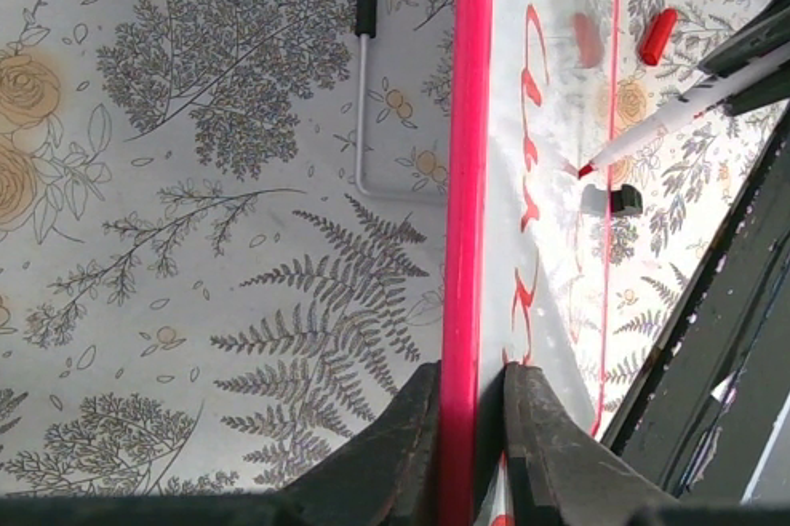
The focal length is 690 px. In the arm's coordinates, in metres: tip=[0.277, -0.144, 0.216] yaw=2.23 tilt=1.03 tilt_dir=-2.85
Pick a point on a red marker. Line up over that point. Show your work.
Red marker: at (661, 27)
Spot straight below the gripper: (266, 354)
Error right in the image ≈ 0.246 m
Error up in the image ≈ 0.213 m
Image right, in the arm's axes = (cos(yaw), sin(yaw)) = (cos(2.23), sin(2.23)) = (-0.612, 0.790)
Image up, in the arm's axes = (-sin(yaw), cos(yaw)) = (-0.790, -0.612)
Move = error right · image right + error up · image up = 0.246 · (-0.612, 0.790) + 0.213 · (-0.790, -0.612) = (-0.319, 0.064) m
Target = tip + move = (0.277, -0.144) + (-0.319, 0.064) = (-0.042, -0.080) m
Distance to move = √((-0.319)² + 0.064²) = 0.325 m
Lined up to begin with (within 0.02 m)? 0.325 ≥ 0.02, so no
